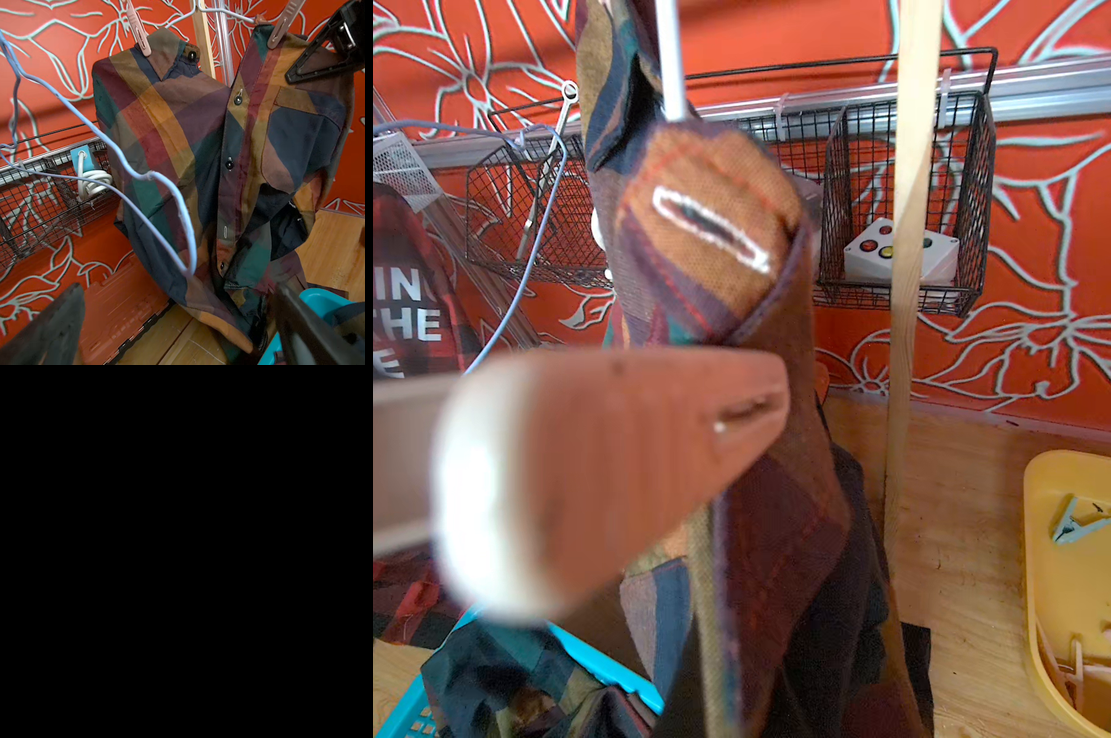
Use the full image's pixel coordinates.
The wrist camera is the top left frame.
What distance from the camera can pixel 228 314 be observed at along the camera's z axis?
13.21 inches

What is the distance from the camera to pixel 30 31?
0.406m

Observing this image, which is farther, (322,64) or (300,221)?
(300,221)

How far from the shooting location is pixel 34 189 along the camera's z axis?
452 mm

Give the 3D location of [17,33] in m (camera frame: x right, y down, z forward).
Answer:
(-0.328, -0.278, 0.393)

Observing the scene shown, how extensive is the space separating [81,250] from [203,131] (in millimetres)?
453

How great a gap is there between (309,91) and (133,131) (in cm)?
24.6

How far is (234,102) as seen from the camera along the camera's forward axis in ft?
0.956

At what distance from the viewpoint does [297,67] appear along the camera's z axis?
267 millimetres

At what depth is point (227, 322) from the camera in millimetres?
323

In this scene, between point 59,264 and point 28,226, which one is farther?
point 59,264

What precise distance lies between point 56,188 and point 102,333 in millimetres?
313

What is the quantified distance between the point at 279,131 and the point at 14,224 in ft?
1.765

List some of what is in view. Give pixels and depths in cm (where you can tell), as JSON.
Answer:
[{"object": "pink clothespin", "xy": [141, 34]}, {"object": "empty blue wire hanger", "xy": [110, 144]}, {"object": "pale clothespin", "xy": [280, 27], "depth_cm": 26.5}]

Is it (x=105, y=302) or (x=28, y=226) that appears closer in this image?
(x=28, y=226)

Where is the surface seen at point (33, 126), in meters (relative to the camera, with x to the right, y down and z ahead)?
(-0.322, -0.115, 0.433)

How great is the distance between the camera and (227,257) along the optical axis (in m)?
0.321

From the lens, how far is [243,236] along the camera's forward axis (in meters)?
0.323
